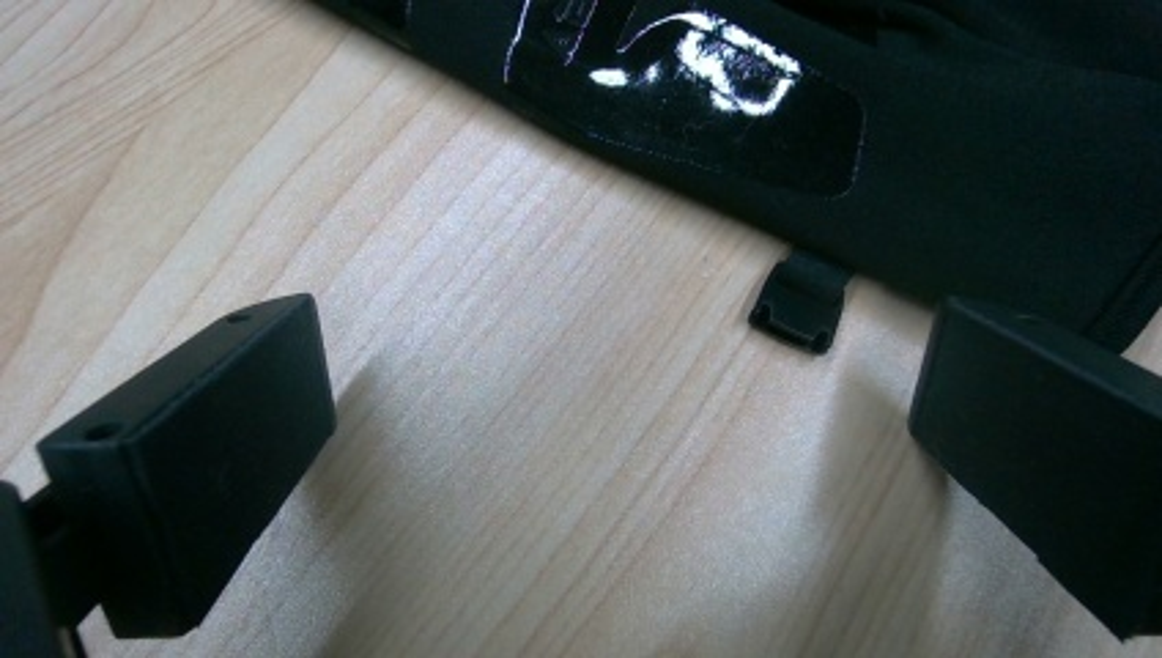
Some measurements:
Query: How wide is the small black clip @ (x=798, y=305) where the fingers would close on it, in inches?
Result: 0.5
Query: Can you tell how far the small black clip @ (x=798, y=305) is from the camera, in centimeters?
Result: 10.1
